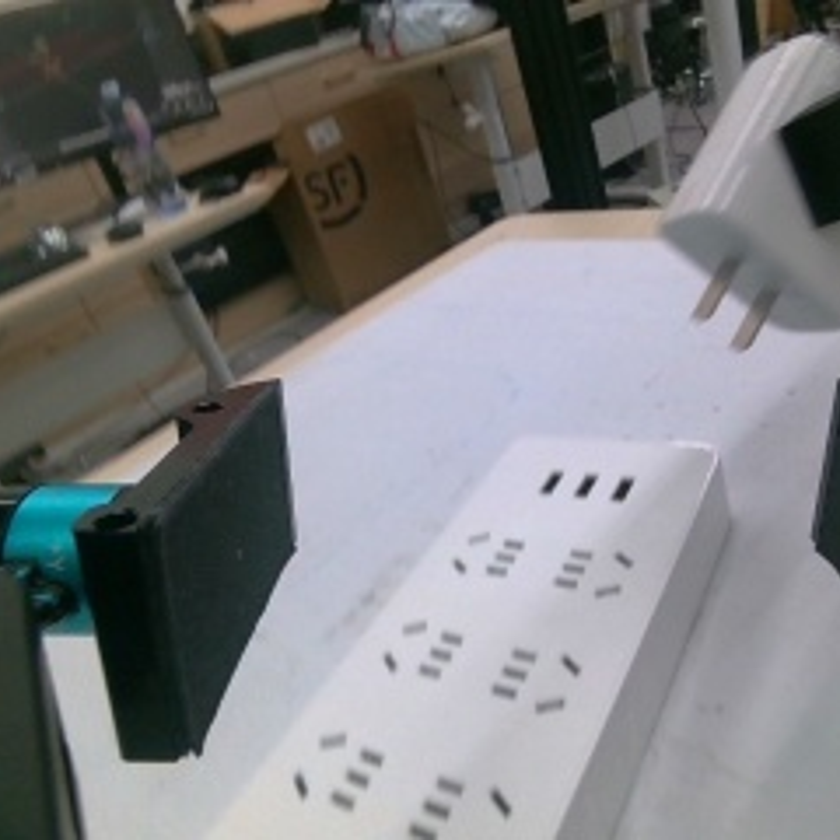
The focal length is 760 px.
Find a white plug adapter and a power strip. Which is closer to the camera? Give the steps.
White plug adapter: pixel (792, 267), depth ≈ 16.3 cm
Power strip: pixel (474, 726), depth ≈ 19.8 cm
Depths: 16.3 < 19.8
Closer: white plug adapter
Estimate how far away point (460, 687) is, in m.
0.210
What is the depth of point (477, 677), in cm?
21.2
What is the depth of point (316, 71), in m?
2.674
